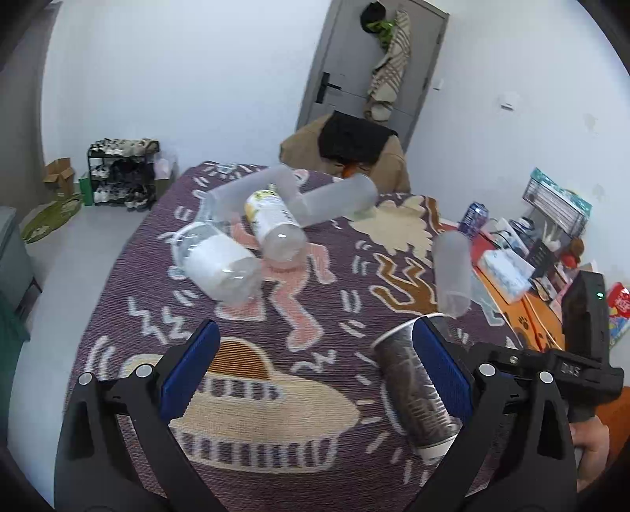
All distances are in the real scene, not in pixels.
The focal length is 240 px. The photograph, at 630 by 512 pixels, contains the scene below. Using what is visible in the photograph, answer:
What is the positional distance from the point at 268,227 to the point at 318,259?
103 millimetres

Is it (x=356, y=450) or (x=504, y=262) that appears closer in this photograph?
(x=356, y=450)

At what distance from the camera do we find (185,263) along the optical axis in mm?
253

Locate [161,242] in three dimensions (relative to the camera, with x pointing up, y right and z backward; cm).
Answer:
(1.5, -22.4, -30.1)

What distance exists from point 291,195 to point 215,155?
153.5 centimetres

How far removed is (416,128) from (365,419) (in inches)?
78.74

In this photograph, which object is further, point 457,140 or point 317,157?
point 457,140

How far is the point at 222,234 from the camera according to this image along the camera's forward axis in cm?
27.4

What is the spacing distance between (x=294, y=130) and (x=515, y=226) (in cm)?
152.0

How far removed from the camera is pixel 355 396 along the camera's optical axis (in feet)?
0.72

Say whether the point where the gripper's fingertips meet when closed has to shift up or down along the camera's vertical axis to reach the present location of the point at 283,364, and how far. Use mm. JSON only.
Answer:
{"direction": "down", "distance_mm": 80}

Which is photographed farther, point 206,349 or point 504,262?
point 504,262

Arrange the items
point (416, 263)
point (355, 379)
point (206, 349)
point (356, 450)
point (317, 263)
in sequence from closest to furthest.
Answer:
1. point (206, 349)
2. point (356, 450)
3. point (355, 379)
4. point (317, 263)
5. point (416, 263)

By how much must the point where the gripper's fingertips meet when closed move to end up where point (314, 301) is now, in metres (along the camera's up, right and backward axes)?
(-0.029, 0.000, -0.182)

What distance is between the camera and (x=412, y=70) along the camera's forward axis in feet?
4.39

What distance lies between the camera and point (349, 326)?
29.1 cm

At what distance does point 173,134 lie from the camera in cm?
144.2

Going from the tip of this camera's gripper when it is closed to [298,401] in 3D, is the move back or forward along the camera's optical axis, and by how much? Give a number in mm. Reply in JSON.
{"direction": "forward", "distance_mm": 69}

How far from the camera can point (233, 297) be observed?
255 millimetres

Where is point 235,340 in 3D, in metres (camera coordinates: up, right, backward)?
(-0.094, -0.086, -0.238)

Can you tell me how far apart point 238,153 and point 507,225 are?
1741 millimetres

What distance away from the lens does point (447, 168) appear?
4.323 feet

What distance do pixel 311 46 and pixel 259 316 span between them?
5.741 feet

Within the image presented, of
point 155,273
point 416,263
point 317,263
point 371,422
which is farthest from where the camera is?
point 416,263

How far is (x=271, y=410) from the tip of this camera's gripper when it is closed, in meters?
0.13

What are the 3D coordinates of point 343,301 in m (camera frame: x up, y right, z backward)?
(-0.067, 0.038, -0.322)

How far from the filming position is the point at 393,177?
0.92m
